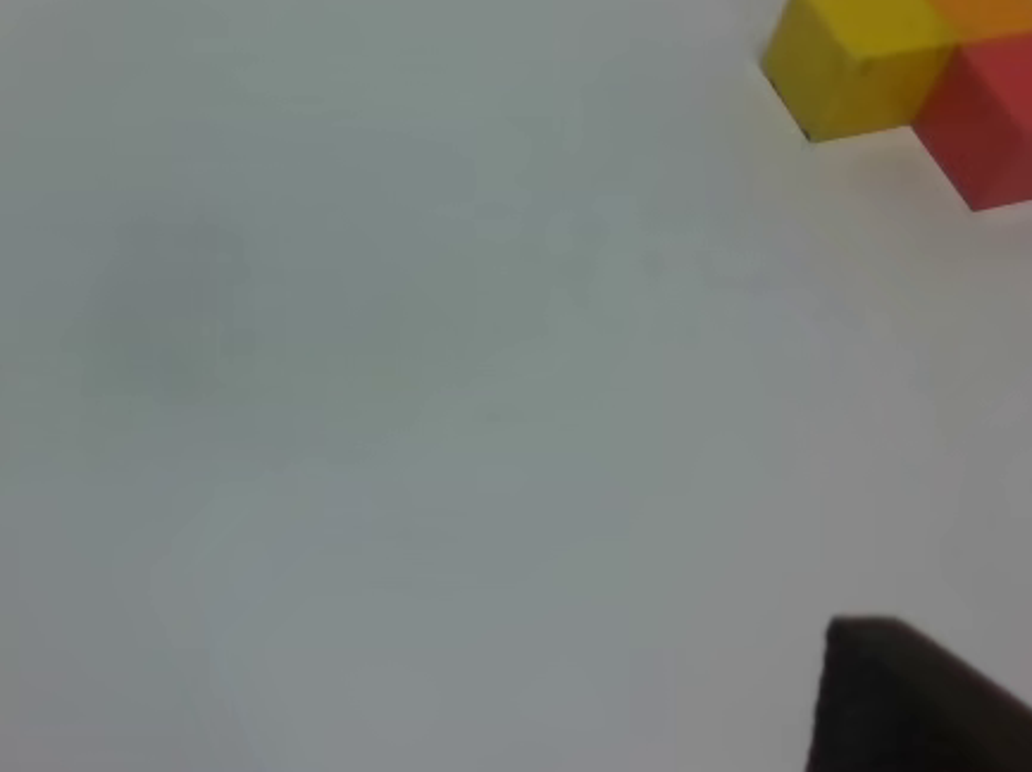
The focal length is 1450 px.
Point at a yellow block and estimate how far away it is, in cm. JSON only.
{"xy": [861, 48], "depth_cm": 46.0}
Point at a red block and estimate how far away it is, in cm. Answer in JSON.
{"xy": [1004, 115], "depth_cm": 44.9}
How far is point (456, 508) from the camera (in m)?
0.40
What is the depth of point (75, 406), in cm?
41.3
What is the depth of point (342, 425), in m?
0.41
